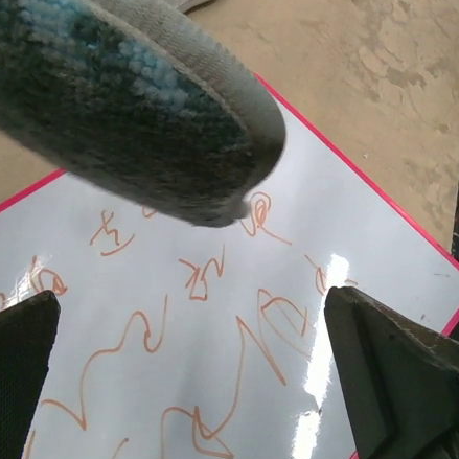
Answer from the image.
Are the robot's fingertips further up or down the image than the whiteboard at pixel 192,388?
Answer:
up
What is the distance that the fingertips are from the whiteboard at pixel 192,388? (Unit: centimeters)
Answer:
17.2
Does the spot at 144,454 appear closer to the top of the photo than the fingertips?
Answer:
no
